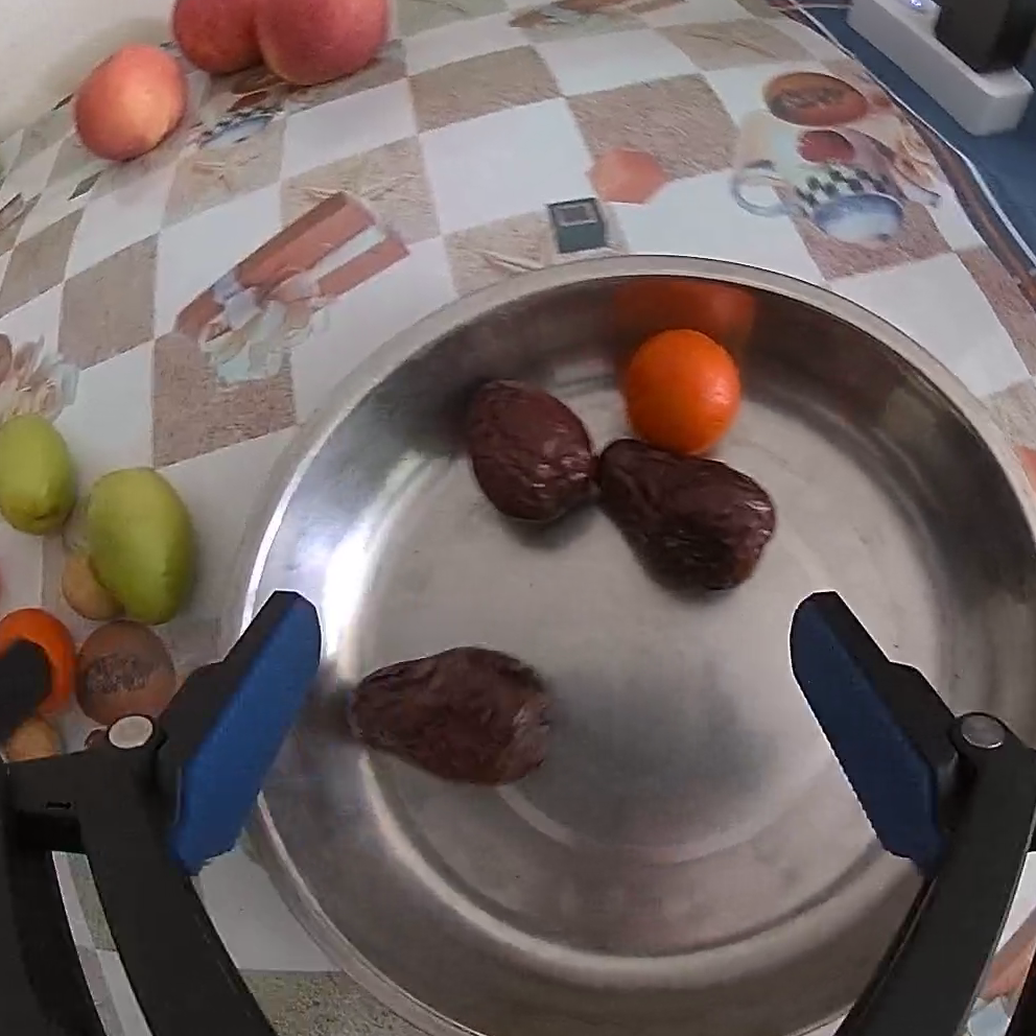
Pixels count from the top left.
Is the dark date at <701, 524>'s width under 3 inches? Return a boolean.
true

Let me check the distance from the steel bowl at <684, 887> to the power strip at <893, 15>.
16.0 inches

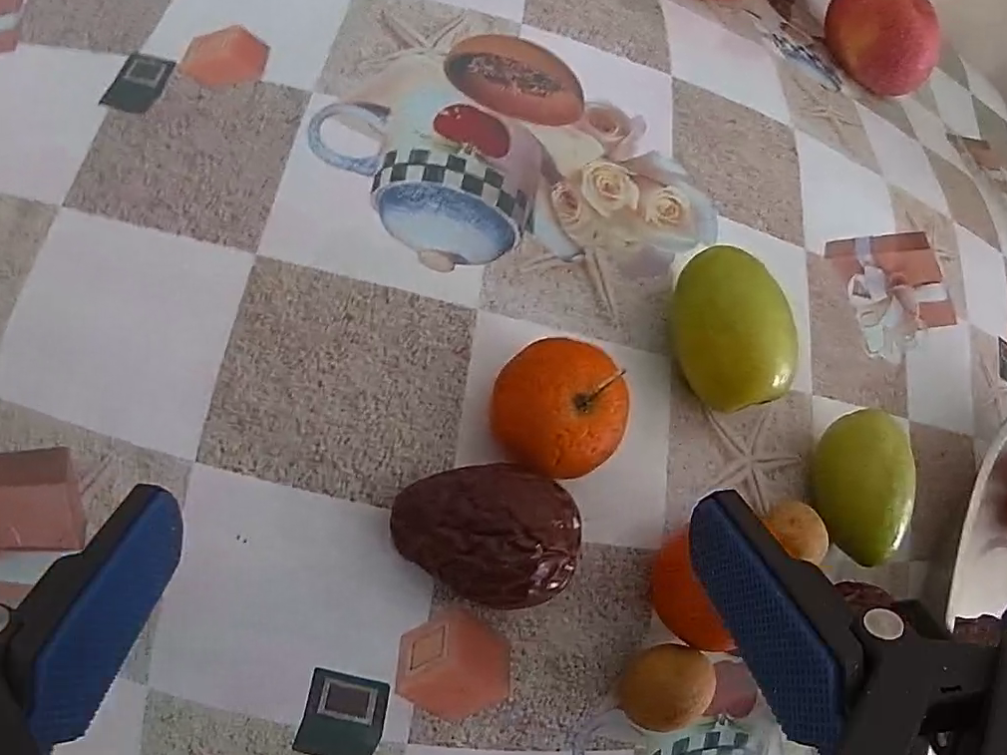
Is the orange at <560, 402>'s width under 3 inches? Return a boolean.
true

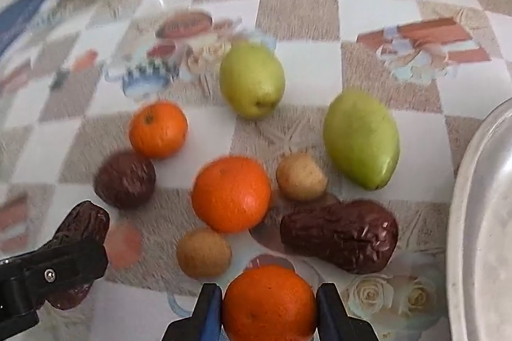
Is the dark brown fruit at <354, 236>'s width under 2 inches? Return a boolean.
true

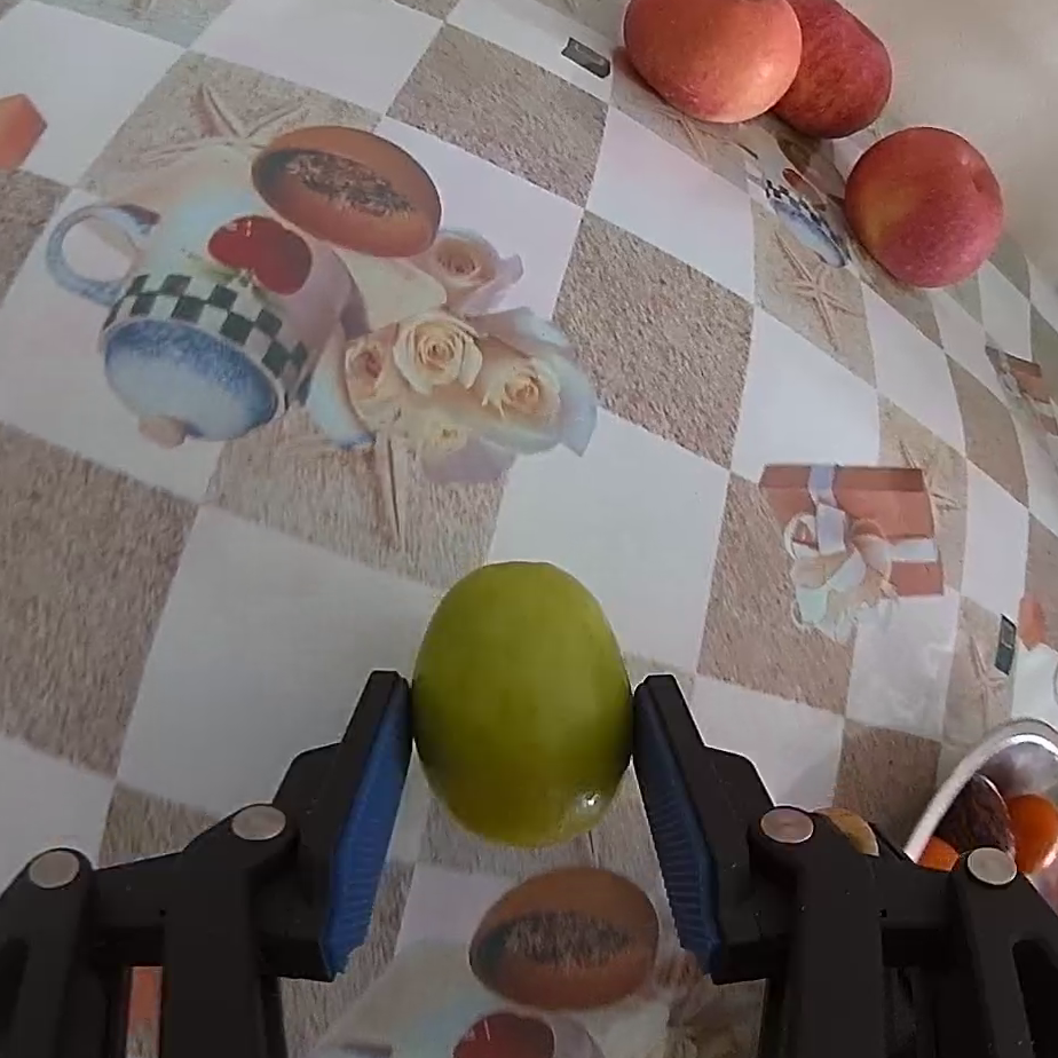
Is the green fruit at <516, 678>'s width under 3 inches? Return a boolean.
true

